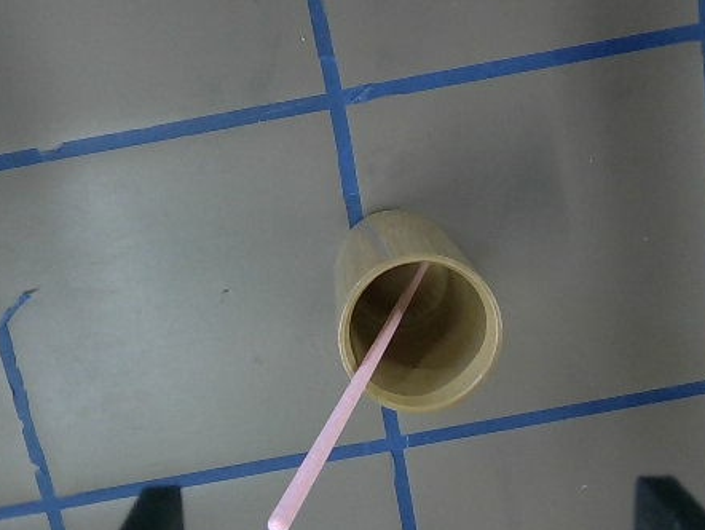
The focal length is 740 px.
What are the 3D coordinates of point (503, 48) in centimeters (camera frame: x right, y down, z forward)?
(9.4, -13.4, 45.6)

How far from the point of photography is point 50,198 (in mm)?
472

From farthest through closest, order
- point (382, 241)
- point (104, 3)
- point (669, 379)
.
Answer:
1. point (669, 379)
2. point (104, 3)
3. point (382, 241)

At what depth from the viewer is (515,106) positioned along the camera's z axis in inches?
18.31

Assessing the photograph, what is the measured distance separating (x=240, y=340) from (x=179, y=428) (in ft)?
0.251

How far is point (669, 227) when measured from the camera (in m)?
0.488

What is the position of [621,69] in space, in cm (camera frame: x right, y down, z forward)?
(16.9, -12.3, 46.1)

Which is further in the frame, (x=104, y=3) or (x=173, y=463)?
(x=173, y=463)

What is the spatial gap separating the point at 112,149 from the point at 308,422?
22.4 cm

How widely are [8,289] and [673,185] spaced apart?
1.441ft

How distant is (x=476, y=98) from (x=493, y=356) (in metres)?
0.177

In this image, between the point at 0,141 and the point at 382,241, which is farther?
the point at 0,141

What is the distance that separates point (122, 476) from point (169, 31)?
0.303 metres

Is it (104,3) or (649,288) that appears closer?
(104,3)

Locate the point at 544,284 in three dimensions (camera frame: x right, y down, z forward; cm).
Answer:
(12.8, 1.3, 49.6)

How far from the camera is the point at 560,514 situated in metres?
0.539

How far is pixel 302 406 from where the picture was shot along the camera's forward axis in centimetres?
51.3

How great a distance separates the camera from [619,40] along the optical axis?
17.98 inches

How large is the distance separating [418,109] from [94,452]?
32.0 centimetres

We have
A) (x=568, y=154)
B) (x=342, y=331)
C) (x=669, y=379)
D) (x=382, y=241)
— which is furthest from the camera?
(x=669, y=379)

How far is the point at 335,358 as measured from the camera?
505 millimetres

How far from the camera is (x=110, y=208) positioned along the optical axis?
475 millimetres

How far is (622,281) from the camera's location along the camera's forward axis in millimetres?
497
